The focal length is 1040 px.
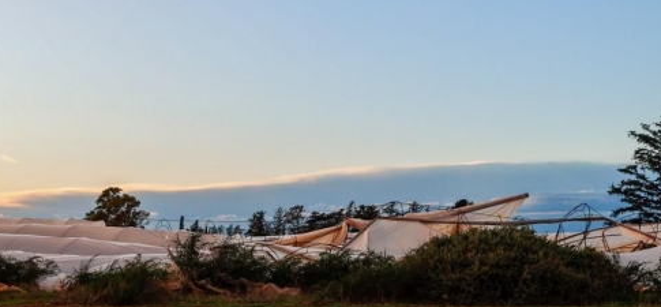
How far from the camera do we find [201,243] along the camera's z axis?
25.0 metres

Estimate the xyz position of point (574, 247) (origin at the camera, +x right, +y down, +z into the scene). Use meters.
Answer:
(5.68, 2.20, 24.72)

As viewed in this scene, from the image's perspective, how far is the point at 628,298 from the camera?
23251 mm

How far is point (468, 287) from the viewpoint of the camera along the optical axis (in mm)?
22149

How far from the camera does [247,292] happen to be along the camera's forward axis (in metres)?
23.6

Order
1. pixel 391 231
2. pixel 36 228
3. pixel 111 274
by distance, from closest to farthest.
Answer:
pixel 111 274 < pixel 391 231 < pixel 36 228

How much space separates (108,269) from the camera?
2234cm

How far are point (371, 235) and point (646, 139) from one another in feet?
103

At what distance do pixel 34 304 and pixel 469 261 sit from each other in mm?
9214

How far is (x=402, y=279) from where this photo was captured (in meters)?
22.9

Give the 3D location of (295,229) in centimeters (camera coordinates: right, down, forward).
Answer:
(-178, 380, 5162)

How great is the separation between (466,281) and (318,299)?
10.4 feet

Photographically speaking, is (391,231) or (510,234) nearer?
(510,234)

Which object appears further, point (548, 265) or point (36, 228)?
point (36, 228)

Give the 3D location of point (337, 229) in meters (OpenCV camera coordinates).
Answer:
(0.24, 2.84, 38.70)

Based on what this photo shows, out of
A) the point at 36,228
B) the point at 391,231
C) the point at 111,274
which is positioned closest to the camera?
the point at 111,274

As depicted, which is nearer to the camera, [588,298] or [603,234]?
[588,298]

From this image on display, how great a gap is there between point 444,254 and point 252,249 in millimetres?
5033

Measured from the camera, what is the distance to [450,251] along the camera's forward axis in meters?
23.2

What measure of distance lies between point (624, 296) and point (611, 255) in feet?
9.49

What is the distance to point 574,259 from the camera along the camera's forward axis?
23.4 metres

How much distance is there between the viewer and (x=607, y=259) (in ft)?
78.4

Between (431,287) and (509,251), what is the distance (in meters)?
1.85
